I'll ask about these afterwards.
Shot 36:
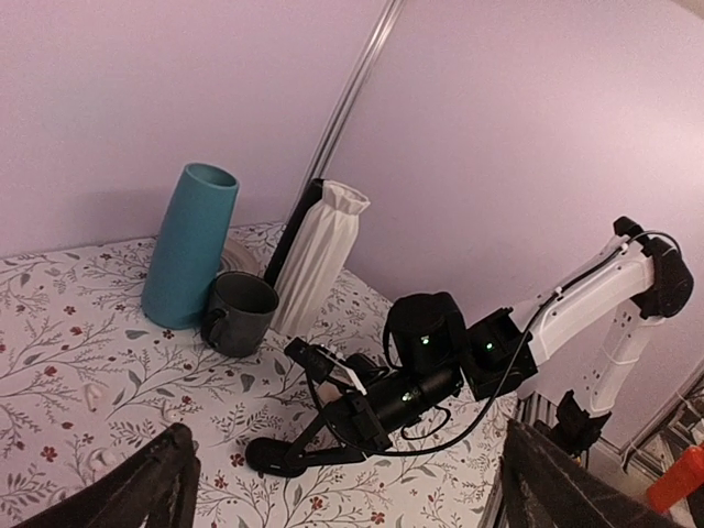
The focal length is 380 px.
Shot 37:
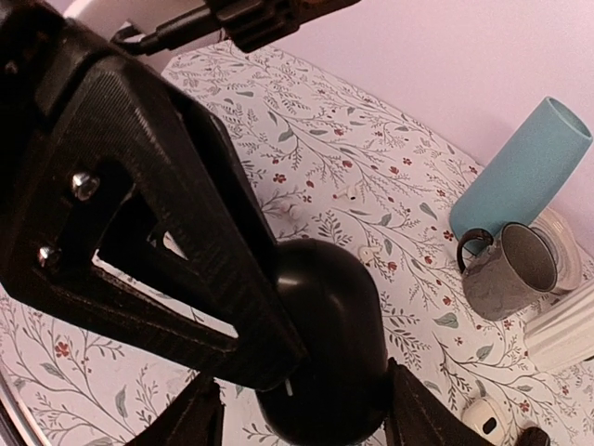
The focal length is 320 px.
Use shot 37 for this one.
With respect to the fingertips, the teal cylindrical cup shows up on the right side of the frame.
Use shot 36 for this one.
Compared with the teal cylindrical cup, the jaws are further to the right in the image.
